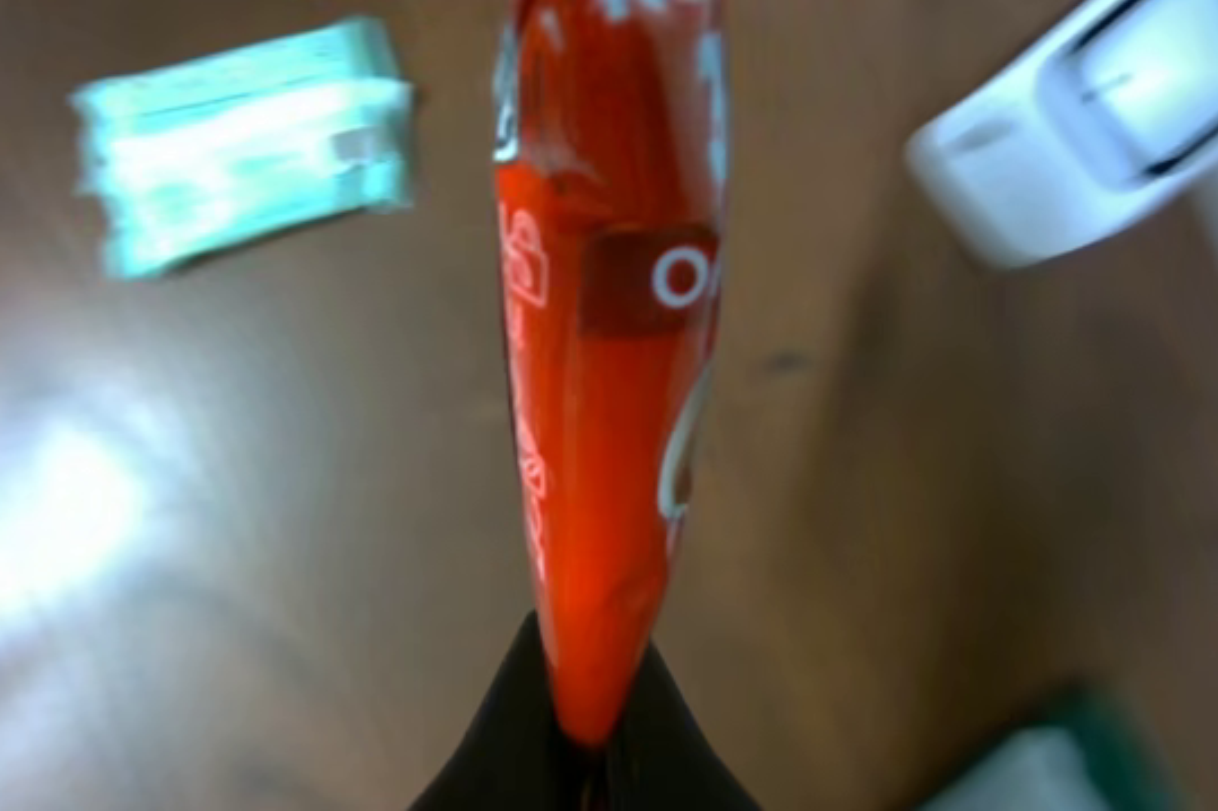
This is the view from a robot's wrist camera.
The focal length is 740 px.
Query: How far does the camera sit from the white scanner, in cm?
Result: Roughly 31.1 cm.
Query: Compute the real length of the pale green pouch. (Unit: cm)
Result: Roughly 14.3 cm.
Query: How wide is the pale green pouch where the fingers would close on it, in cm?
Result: Roughly 7.6 cm.
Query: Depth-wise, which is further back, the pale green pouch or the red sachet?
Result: The pale green pouch.
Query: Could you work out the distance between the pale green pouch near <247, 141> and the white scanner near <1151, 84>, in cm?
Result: Roughly 38.3 cm.
